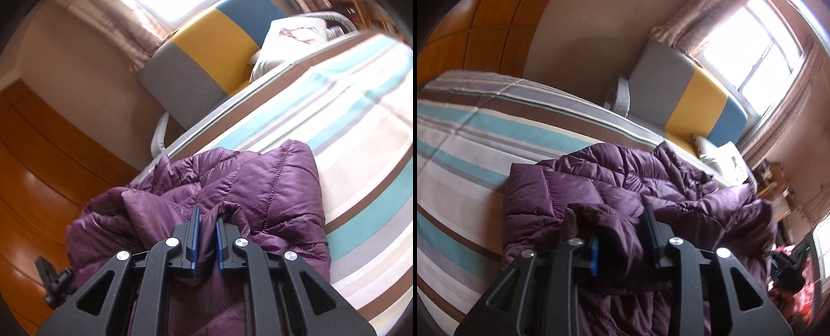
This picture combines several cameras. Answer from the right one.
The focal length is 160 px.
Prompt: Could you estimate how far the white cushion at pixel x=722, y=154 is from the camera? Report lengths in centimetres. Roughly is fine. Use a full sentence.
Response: In camera coordinates, the white cushion at pixel x=722, y=154 has a depth of 84 cm.

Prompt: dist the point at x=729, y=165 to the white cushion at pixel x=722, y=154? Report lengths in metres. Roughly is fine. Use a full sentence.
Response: The distance of the point at x=729, y=165 from the white cushion at pixel x=722, y=154 is about 0.08 m.

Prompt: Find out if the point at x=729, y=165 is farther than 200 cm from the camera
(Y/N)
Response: N

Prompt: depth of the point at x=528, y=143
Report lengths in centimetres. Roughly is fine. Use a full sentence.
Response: The camera sees the point at x=528, y=143 at a depth of 20 cm.

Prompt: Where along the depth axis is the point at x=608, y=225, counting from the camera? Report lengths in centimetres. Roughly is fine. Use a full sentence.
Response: The depth of the point at x=608, y=225 is 9 cm.

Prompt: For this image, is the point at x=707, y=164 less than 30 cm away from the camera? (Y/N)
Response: N

